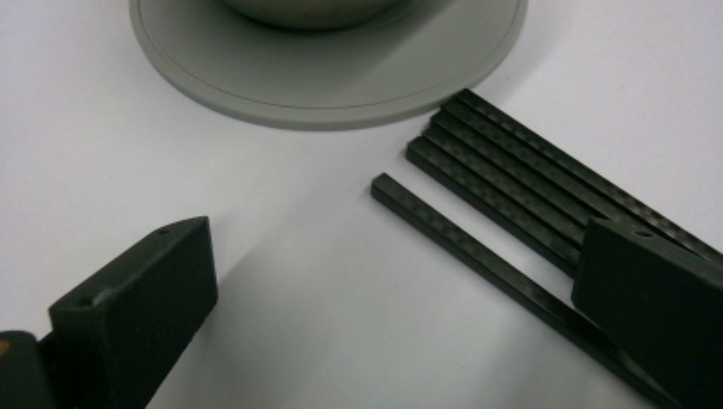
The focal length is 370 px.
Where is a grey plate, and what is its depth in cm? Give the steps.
Pixel: (256, 94)
Edges: (154, 65), (497, 65)
Span in the image = 497 - 154 = 343 px
Real span ≈ 11.9 cm
Distance from the camera = focal length * real span / span in the image = 370 * 11.9 / 343 = 12.8 cm
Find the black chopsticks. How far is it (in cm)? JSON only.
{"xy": [512, 183], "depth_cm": 10.7}
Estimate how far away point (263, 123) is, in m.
0.119
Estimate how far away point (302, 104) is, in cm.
11.9
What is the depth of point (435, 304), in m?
0.095
